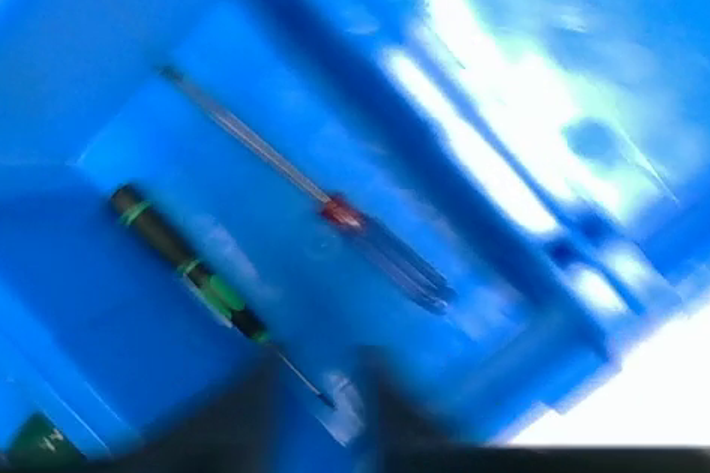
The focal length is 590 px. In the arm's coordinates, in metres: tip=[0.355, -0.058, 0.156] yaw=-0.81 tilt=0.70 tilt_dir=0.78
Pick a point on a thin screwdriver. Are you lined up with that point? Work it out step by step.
Thin screwdriver: at (419, 281)
Spot straight below the gripper: (335, 273)
Offset right in the picture ~ 0.040 m
Offset up in the picture ~ -0.004 m
Picture right, in the arm's axes = (cos(yaw), sin(yaw)) = (cos(-0.81), sin(-0.81)) = (0.689, -0.724)
Picture up, in the arm's axes = (-sin(yaw), cos(yaw)) = (0.724, 0.689)
Move = offset right * picture right + offset up * picture up = 0.040 * (0.689, -0.724) + (-0.004) * (0.724, 0.689) = (0.025, -0.032) m
Goal = tip + move = (0.355, -0.058) + (0.025, -0.032) = (0.380, -0.090) m
Length of the move = sqrt(0.025**2 + (-0.032)**2) = 0.041 m
Lined up (within 0.02 m)? 0.041 >= 0.02, so no
